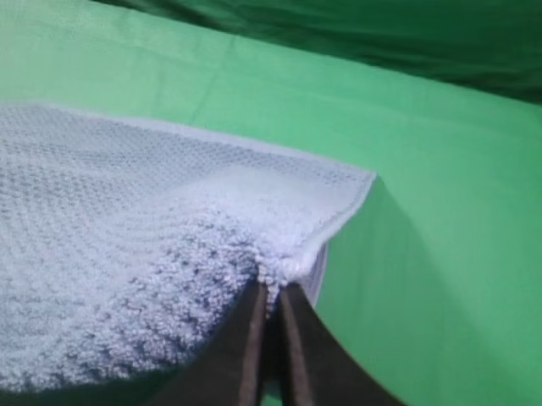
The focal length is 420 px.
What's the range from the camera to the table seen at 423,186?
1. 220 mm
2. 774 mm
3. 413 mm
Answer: 3. 413 mm
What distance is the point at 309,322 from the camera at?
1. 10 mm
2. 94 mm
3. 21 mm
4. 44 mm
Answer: 2. 94 mm
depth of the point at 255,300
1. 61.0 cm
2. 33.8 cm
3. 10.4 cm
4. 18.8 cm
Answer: 3. 10.4 cm
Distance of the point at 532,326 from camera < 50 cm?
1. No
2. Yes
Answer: 2. Yes
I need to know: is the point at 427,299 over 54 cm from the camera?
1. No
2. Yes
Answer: 1. No
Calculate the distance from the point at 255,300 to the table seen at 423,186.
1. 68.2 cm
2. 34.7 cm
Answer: 2. 34.7 cm
